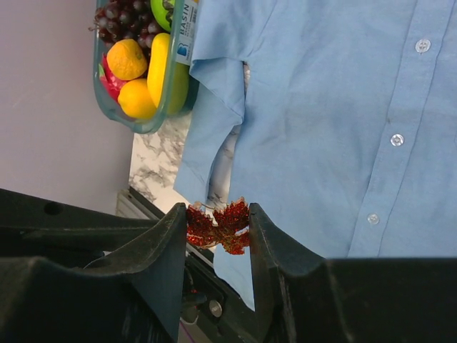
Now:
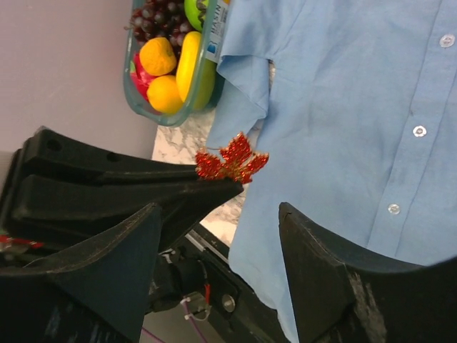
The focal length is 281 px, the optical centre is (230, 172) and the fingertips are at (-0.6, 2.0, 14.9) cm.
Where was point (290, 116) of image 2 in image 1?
[267, 123]
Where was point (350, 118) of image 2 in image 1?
[328, 126]
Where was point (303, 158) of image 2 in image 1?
[282, 166]
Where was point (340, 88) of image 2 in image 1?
[316, 94]
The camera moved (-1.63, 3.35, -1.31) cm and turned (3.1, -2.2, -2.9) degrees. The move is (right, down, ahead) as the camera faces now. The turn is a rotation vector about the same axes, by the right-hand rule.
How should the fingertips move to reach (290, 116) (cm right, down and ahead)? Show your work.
Match in image 1: (267, 123)
Lens distortion: small
Corrected for the turn = (267, 123) rotated by (-3.1, 2.2, 2.9) degrees = (280, 140)
Shift in y = 140 − 116 = 24 px
Pixels from centre = 140 − 172 = -32 px
Depth = (focal length × move down − pixels from centre × move ahead) ÷ shift = (281 × 3.35 − (-32) × (-1.31)) ÷ 24 = (941.35 − 41.92) ÷ 24 = 899.43 ÷ 24 = 37.5 cm
Right of the camera = (x − centre x) × depth ÷ focal length = (290 − 230) × 37.5 ÷ 281 = 8.0 cm
Down from the camera = (y − centre y) × depth ÷ focal length = (116 − 172) × 37.5 ÷ 281 = -7.5 cm
Offset = (right, down, depth) − fingertips = (8.0, -7.5, 37.5) − (-0.6, 2.0, 14.9) = (8.6, -9.5, 22.6) cm
Is that point where the fingertips would close? no
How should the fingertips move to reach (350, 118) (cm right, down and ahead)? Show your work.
Match in image 1: (328, 126)
Lens distortion: small
Corrected for the turn = (328, 126) rotated by (-3.1, 2.2, 2.9) degrees = (341, 146)
Shift in y = 146 − 118 = 28 px
Pixels from centre = 146 − 172 = -26 px
Depth = (focal length × move down − pixels from centre × move ahead) ÷ shift = (281 × 3.35 − (-26) × (-1.31)) ÷ 28 = (941.35 − 34.06) ÷ 28 = 907.29 ÷ 28 = 32.4 cm
Right of the camera ≈ 14.0 cm
Down from the camera ≈ -6.3 cm
Offset = (right, down, depth) − fingertips = (14.0, -6.3, 32.4) − (-0.6, 2.0, 14.9) = (14.6, -8.3, 17.5) cm
Is that point where the fingertips would close? no
